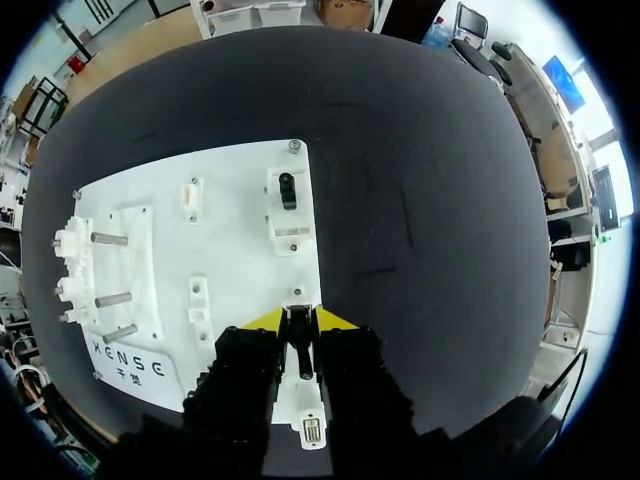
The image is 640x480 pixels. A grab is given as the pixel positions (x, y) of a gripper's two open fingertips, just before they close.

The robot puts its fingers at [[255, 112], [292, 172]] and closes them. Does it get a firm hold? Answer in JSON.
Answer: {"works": false, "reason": "misses"}

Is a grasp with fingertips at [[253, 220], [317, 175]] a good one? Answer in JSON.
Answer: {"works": true}

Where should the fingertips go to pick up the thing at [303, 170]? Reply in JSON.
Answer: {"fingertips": [[264, 197], [315, 201]]}

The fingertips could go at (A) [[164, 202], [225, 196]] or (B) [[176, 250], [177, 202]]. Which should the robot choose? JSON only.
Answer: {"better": "A", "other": "slips"}

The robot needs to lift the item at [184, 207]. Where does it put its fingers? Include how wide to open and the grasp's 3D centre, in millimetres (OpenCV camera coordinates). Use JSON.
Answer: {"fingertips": [[175, 203], [210, 200]], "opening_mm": 33, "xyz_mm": [-91, -25, 148]}

